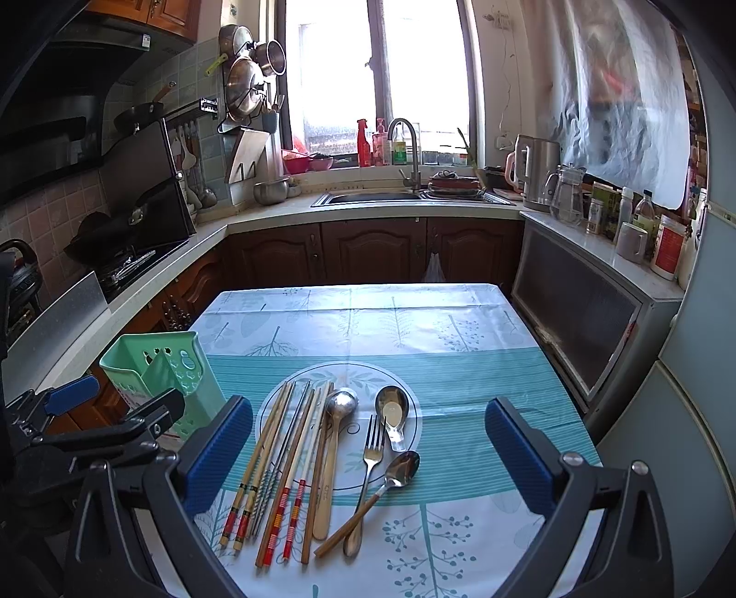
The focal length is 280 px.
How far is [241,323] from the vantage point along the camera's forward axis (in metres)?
0.474

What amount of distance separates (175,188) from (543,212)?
1387 mm

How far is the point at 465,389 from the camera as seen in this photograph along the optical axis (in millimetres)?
326

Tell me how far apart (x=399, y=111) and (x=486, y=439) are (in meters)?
1.727

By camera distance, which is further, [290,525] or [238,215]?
[238,215]

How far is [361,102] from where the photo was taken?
1.305 metres

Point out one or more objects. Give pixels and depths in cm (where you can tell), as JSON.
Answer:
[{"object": "short steel spoon", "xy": [393, 412], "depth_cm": 30.0}, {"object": "ladle-like spoon", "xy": [338, 414], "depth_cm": 29.9}, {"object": "wooden-handled spoon", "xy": [396, 474], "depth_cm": 22.6}, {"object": "fork", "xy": [370, 460], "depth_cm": 25.1}, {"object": "stove", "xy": [124, 267]}, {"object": "sink", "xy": [368, 198]}]

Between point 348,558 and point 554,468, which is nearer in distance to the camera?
point 554,468

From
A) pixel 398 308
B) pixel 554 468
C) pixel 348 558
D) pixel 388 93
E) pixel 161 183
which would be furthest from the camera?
pixel 388 93

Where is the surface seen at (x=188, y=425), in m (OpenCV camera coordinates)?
(-0.176, 0.106, 0.220)

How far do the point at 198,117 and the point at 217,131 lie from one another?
11.3cm

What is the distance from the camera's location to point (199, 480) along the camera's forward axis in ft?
0.195

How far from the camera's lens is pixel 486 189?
128.5 cm

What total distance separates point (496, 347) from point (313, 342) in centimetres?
27.6

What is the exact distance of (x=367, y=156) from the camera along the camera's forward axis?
4.398 feet

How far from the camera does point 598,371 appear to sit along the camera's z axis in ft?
1.658

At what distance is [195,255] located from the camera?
0.692 meters

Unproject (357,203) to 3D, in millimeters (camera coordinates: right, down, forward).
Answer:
(-38, -403, 942)
